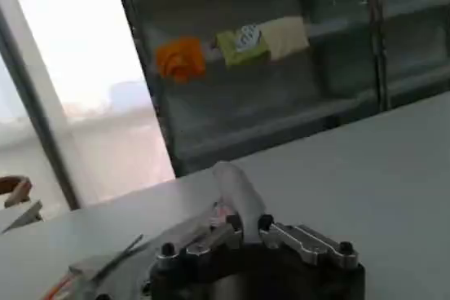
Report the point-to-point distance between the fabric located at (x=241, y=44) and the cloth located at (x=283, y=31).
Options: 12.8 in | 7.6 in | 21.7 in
7.6 in
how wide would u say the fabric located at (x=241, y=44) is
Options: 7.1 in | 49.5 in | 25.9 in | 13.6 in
7.1 in
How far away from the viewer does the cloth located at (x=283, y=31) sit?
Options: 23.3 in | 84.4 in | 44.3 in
44.3 in
